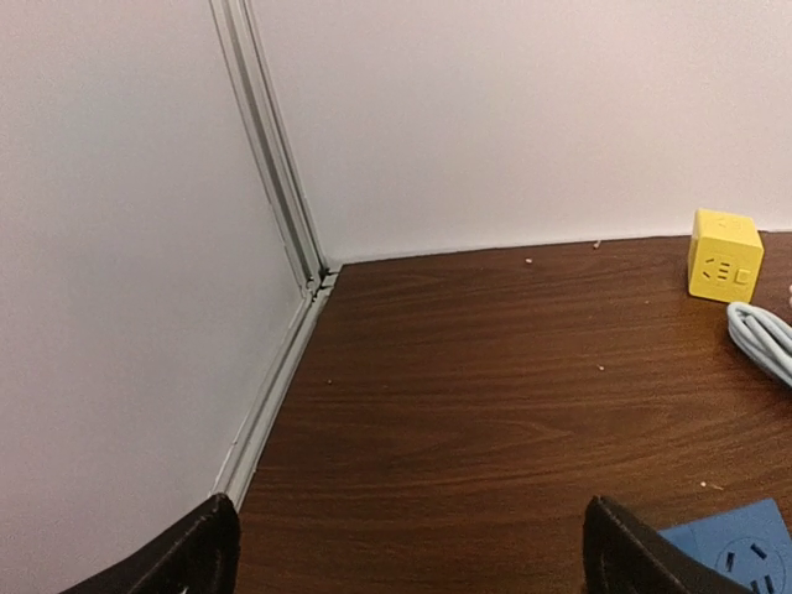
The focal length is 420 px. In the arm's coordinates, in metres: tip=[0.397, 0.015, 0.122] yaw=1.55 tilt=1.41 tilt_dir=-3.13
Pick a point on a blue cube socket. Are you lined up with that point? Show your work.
Blue cube socket: at (733, 538)
Where the gripper would land if lowered vertically: below the picture
Offset right in the picture ≈ 0.110 m
Offset up in the picture ≈ -0.007 m (measured parallel to the ground, though from here the point appears above the landing spot)
Picture right, in the arm's axes = (cos(yaw), sin(yaw)) = (cos(1.55), sin(1.55)) = (0.021, 1.000)
Picture up, in the arm's axes = (-sin(yaw), cos(yaw)) = (-1.000, 0.021)
Move = offset right × picture right + offset up × picture up = 0.110 × (0.021, 1.000) + (-0.007) × (-1.000, 0.021) = (0.009, 0.110) m
Goal = tip + move = (0.397, 0.015) + (0.009, 0.110) = (0.406, 0.125) m
Length of the move = √(0.009² + 0.110²) = 0.110 m
Lined up (within 0.02 m)? 0.110 ≥ 0.02, so no
